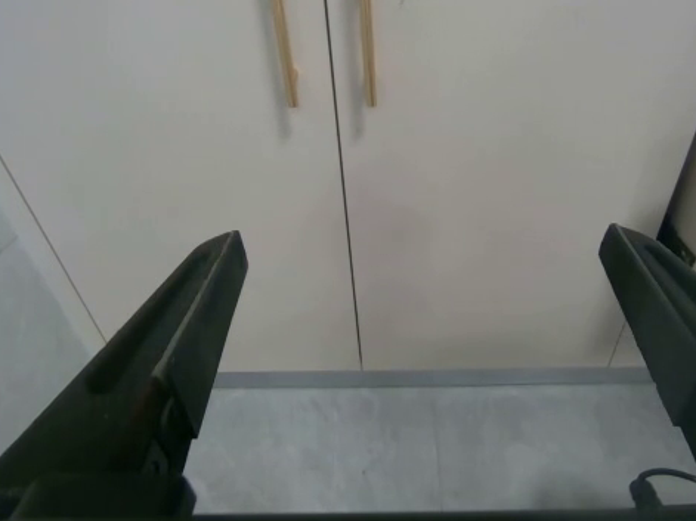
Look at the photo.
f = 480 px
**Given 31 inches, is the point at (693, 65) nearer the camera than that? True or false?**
true

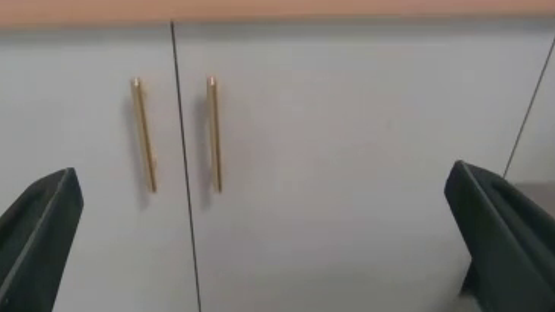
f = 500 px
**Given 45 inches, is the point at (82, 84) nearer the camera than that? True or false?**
true

